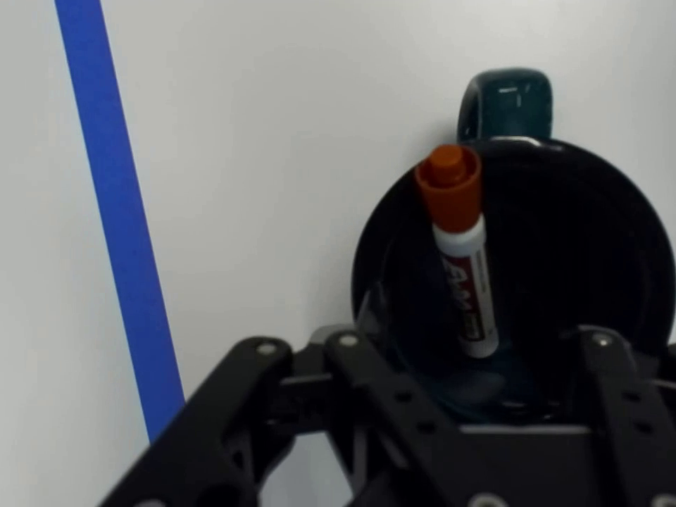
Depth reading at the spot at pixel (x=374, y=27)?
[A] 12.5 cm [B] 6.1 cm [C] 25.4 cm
[C]
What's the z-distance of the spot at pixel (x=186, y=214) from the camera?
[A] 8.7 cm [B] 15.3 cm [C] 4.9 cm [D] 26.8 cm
[D]
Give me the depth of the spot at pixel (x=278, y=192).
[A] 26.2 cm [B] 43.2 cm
[A]
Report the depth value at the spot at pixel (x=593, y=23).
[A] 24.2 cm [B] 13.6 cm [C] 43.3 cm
[A]
